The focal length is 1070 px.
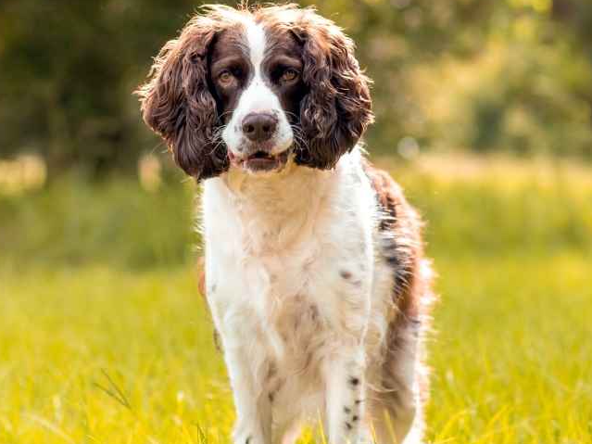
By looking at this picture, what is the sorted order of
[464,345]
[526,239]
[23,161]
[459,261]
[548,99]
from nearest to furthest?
[464,345] < [459,261] < [526,239] < [23,161] < [548,99]

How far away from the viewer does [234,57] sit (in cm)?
309

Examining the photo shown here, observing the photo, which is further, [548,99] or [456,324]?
[548,99]

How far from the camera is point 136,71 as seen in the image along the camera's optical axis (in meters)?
11.4

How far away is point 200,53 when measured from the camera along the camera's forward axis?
10.5ft

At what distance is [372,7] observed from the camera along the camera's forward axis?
442 inches

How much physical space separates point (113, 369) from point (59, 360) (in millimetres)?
571

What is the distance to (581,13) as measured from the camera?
2469 cm

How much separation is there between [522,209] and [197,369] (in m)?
6.92

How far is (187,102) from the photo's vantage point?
3.22 metres

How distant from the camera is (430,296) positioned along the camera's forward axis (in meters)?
3.96

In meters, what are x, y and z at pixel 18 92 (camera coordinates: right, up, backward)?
(-2.97, 1.39, -11.51)

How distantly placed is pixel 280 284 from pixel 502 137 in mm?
24881

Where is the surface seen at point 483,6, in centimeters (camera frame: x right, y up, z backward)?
(208, 240, -1191)

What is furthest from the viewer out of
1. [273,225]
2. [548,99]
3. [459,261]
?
[548,99]

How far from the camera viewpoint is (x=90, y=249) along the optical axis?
9.39 meters

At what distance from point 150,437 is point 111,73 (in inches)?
351

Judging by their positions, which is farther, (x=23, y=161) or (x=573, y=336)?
(x=23, y=161)

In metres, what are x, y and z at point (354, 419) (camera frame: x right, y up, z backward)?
(0.17, -0.58, -3.18)

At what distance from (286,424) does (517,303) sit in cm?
304

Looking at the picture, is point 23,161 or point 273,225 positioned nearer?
point 273,225

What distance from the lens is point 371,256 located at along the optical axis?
10.6ft

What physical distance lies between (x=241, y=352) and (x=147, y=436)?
420 mm
